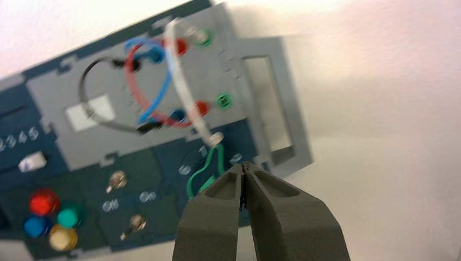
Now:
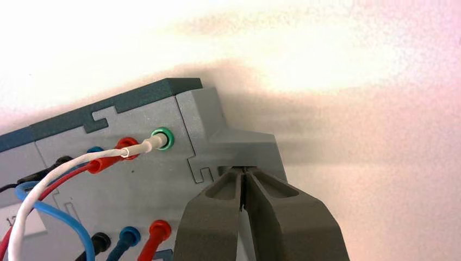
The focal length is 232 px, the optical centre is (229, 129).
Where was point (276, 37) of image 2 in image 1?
out of view
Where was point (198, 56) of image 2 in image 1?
out of view
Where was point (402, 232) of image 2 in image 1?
[356, 77]
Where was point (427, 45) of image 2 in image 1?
out of view
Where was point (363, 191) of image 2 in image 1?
[326, 41]
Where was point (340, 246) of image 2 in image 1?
on the gripper
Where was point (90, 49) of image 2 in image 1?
out of view
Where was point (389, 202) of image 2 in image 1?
[346, 50]
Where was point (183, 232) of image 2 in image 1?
on the gripper
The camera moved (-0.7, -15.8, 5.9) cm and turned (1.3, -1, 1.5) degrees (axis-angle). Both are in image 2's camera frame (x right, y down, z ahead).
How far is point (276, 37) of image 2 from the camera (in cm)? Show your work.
In image 1: out of view, so can't triangulate
Depth by eye ≈ 19.2 cm
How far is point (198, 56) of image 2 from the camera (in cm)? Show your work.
In image 1: out of view, so can't triangulate
Depth by eye ≈ 20.2 cm
